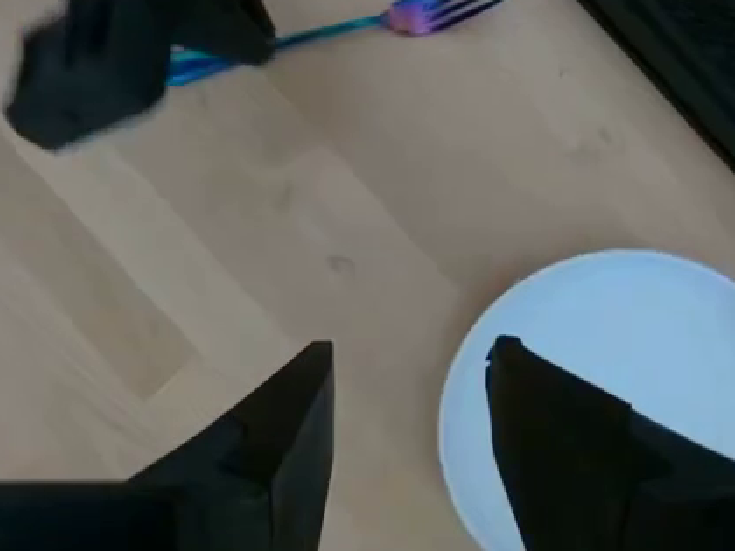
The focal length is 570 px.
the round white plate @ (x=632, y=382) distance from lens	32.3 cm.
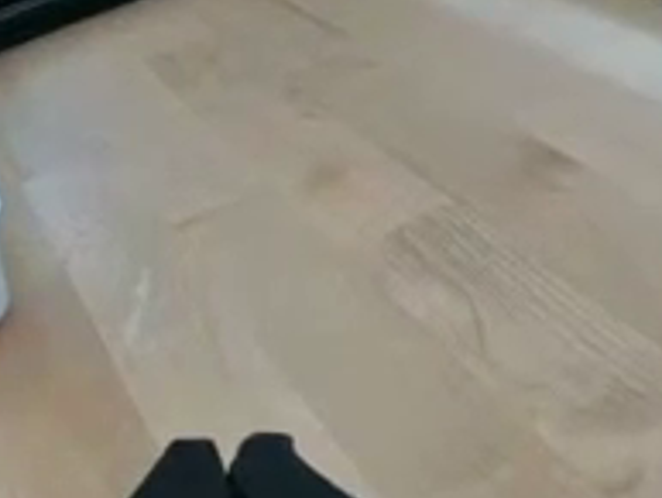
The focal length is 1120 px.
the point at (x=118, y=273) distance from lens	43.3 cm.
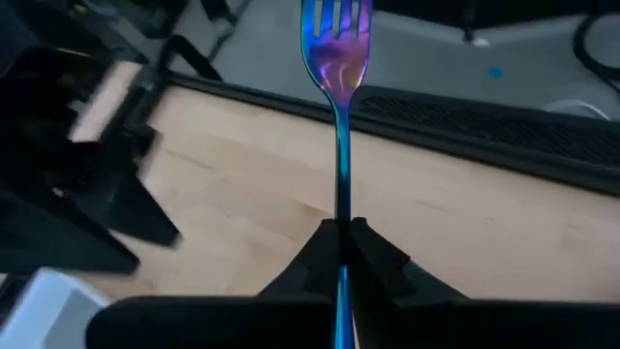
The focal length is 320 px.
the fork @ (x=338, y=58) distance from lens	10.5 cm.
